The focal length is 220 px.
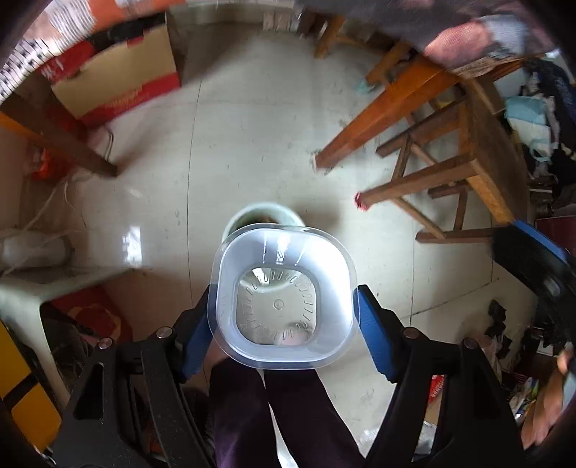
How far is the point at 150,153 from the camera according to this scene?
1.775 ft

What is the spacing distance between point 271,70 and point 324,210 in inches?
21.42

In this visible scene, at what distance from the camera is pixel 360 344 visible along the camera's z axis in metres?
0.667

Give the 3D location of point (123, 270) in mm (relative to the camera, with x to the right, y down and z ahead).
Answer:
(-483, 111, 507)

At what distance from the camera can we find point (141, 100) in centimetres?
51.6

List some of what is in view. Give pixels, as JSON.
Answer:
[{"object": "clear plastic container", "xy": [283, 299]}]

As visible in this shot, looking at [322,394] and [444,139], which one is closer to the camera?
[322,394]

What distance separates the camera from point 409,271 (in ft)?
2.391

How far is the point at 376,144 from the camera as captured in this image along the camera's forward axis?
71.7 centimetres

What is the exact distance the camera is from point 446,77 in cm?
18.2

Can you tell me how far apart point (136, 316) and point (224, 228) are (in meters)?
0.387

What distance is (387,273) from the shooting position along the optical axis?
27.70 inches

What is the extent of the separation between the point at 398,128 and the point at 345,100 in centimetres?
24.7

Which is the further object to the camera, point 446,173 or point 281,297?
point 281,297

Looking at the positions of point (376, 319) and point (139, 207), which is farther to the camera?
point (139, 207)

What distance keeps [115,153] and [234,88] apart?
1.474 feet

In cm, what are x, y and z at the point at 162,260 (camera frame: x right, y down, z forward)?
(-35.0, 7.8, 54.2)

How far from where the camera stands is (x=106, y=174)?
47.6cm
